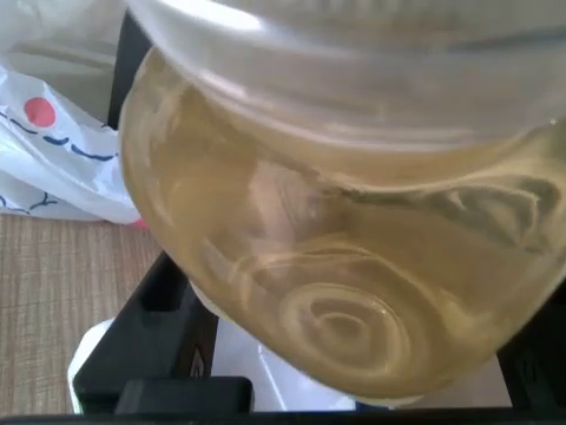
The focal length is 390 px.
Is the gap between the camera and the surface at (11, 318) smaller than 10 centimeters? no
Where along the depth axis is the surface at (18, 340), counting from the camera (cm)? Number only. 18.8
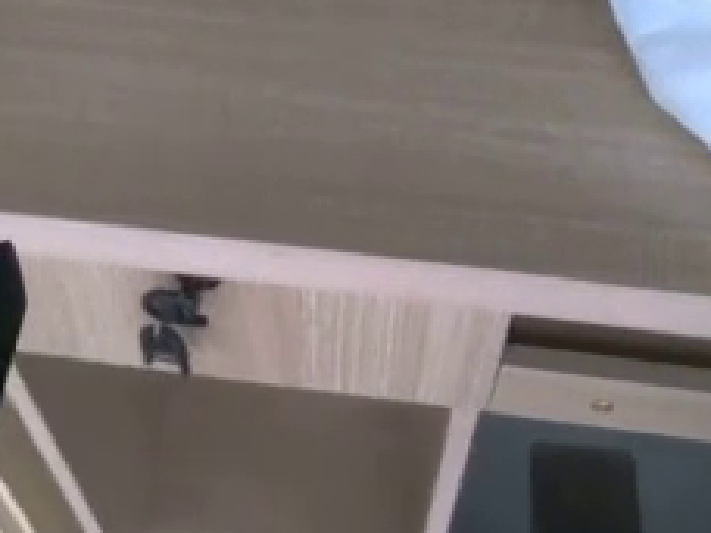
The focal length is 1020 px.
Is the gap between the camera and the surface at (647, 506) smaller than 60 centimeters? no
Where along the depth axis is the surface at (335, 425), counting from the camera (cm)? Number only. 103.0
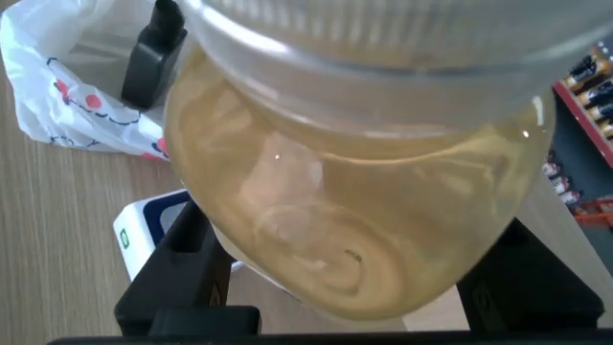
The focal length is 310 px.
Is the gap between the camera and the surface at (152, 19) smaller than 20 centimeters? no
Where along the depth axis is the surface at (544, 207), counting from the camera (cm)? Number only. 31.3
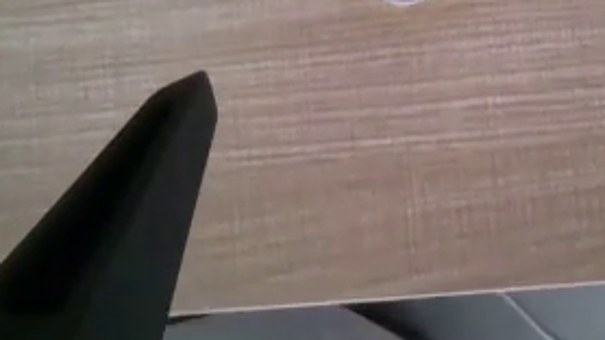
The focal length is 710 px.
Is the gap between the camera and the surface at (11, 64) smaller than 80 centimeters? yes
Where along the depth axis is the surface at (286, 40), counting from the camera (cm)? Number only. 31.5
